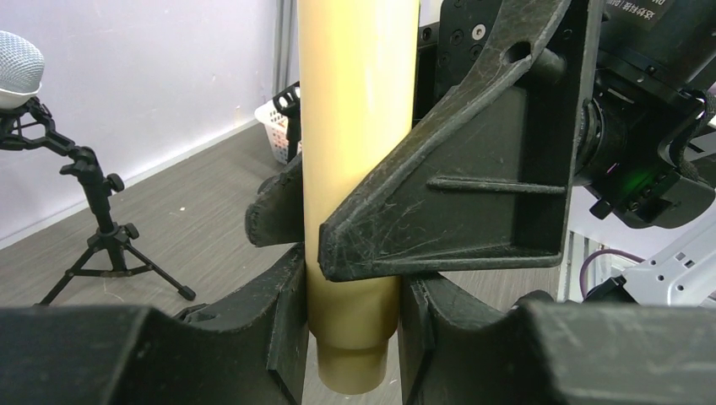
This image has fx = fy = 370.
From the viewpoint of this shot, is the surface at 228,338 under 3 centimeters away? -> No
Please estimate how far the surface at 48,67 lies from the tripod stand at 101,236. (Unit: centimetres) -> About 24.8 centimeters
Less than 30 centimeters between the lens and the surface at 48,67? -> No
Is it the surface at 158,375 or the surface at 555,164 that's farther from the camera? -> The surface at 555,164
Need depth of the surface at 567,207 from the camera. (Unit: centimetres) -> About 11.1 centimeters
